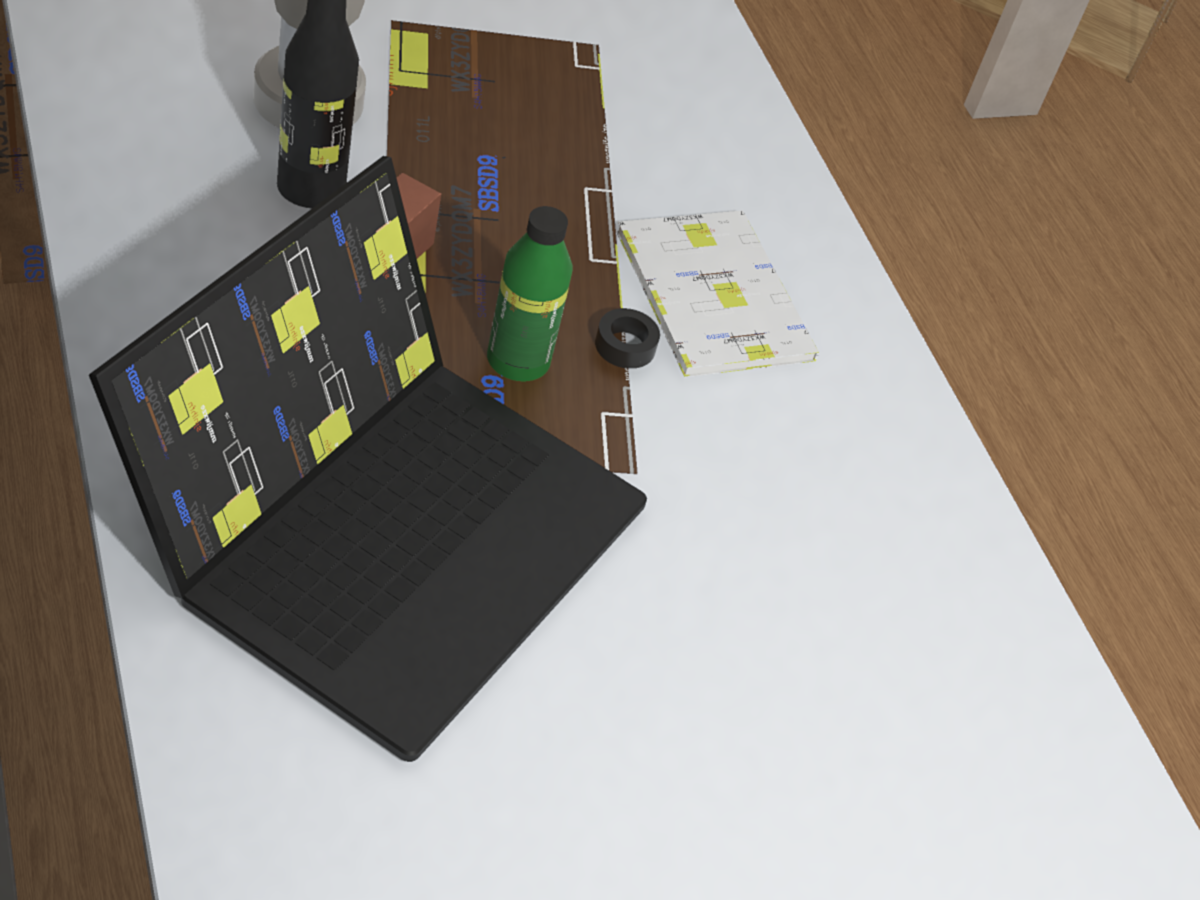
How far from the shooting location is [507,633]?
50.51 inches

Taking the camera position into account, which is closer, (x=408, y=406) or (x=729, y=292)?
(x=408, y=406)

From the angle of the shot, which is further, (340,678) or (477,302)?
(477,302)

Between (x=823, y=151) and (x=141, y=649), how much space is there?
6.035ft

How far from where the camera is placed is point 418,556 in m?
1.31

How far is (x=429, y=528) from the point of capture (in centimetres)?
133.1

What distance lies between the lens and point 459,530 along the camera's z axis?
4.379 feet

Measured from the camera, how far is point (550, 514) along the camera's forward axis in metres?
1.36

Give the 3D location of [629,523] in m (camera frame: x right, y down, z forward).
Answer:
(0.023, 0.056, 1.379)

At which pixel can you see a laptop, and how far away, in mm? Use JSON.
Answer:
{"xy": [350, 476], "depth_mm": 1349}

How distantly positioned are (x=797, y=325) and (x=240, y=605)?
1.829 ft

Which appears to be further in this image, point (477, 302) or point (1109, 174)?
point (1109, 174)

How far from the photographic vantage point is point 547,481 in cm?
138.3

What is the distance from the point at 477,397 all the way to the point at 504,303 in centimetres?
7.8

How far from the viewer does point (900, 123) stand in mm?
2925

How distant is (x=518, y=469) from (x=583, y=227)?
30.7 cm

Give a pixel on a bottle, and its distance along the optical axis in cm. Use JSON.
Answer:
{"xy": [531, 298], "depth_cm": 139.4}

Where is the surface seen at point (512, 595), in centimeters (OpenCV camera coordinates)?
(-6.3, 10.5, 130.6)

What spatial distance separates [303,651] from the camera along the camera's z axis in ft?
4.07
